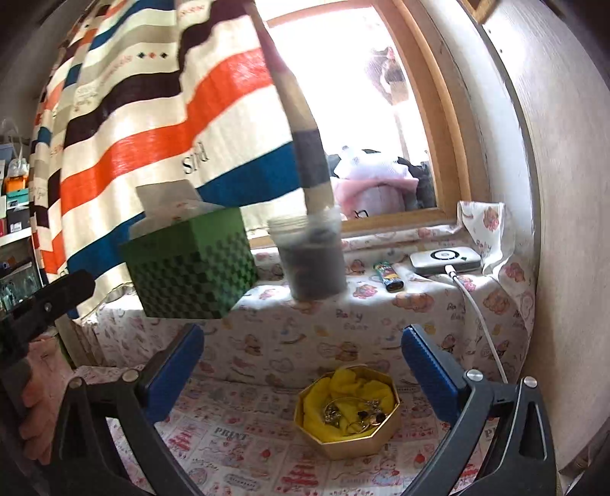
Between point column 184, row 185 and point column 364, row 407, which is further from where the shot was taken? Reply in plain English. Point column 184, row 185 is deeper.
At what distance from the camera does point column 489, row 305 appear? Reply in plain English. 20.4 cm from the camera.
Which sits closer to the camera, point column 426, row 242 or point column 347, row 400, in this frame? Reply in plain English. Closer: point column 347, row 400
